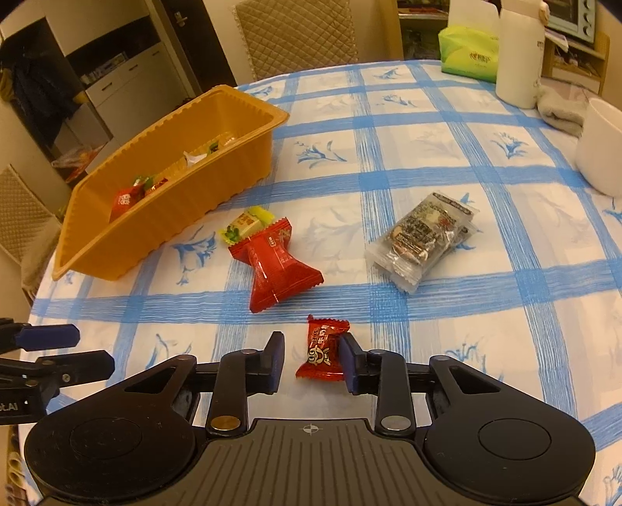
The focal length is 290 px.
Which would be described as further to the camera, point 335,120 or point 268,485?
point 335,120

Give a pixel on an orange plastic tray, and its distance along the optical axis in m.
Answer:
(155,230), 0.249 m

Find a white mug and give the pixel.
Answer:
(600, 148)

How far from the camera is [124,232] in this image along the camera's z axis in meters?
0.223

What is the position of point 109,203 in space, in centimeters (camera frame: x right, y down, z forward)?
(-29.3, -9.6, 34.4)

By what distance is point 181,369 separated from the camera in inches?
3.11

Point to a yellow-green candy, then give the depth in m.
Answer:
(244, 225), 0.240 m

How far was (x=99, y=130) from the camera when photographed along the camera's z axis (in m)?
1.586

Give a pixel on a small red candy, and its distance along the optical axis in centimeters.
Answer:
(322, 350), 15.5 centimeters

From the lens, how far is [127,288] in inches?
9.99

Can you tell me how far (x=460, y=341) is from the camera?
6.29 inches

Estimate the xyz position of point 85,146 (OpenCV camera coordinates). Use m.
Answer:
(-1.762, -0.961, 1.628)

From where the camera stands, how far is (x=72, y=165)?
153.7cm

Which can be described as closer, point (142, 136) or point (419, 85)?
point (142, 136)

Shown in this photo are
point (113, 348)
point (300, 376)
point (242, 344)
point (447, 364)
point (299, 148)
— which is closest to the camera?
point (447, 364)

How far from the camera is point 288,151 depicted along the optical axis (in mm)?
312

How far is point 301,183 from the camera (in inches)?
10.72

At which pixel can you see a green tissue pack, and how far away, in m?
(469, 53), 0.317 m

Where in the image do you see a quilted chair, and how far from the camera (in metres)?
(295, 35), 0.826 metres

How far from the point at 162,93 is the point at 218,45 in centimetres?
74.4

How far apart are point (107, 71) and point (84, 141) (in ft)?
2.344

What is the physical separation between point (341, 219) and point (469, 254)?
105mm

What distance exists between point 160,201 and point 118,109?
2.354 m
